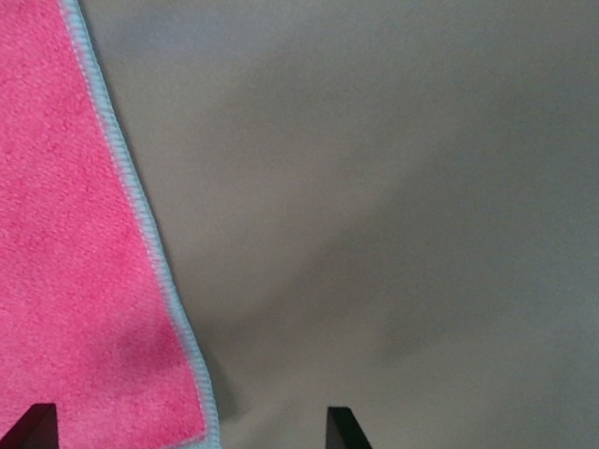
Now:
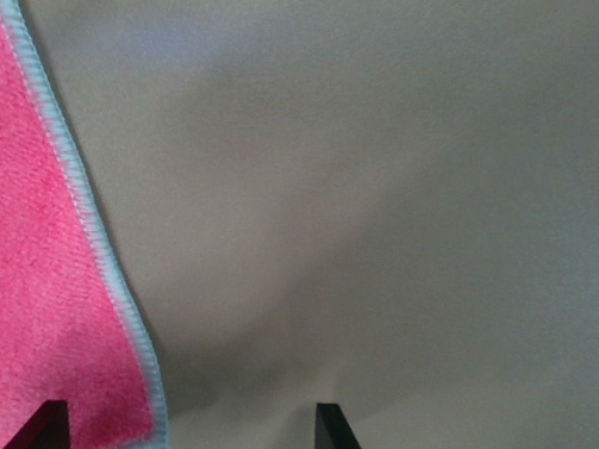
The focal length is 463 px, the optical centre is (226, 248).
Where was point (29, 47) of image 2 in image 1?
[113, 127]
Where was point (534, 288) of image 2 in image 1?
[520, 314]
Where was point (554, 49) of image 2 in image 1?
[535, 122]
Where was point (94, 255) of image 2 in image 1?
[160, 290]
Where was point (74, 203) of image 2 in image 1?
[145, 249]
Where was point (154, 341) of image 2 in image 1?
[207, 358]
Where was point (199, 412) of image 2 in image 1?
[243, 416]
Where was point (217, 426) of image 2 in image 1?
[257, 428]
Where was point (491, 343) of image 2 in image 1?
[485, 359]
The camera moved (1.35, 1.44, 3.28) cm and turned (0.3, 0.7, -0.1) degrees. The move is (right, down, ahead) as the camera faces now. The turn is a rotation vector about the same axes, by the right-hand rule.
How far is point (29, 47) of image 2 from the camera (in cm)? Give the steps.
Same point in image 1: (113, 127)
Lens distortion: small
With the camera's turn undone = (113, 127) rotated by (-0.3, -0.7, 0.1) degrees = (107, 129)
Shift in y = 129 - 47 = 82 px
Pixels from centre = 129 - 248 = -119 px
Depth = (focal length * move down - pixels from centre * move ahead) / shift = (463 * 1.44 - (-119) * 3.28) / 82 = (666.72 - (-390.32)) / 82 = 1057.04 / 82 = 12.9 cm
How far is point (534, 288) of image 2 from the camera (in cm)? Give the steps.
Same point in image 1: (520, 314)
Lens distortion: small
With the camera's turn undone = (520, 314) rotated by (-0.3, -0.7, 0.1) degrees = (512, 316)
Shift in y = 316 - 288 = 28 px
Pixels from centre = 316 - 248 = 68 px
Depth = (focal length * move down - pixels from centre * move ahead) / shift = (463 * 1.44 - 68 * 3.28) / 28 = (666.72 - 223.04) / 28 = 443.68 / 28 = 15.8 cm
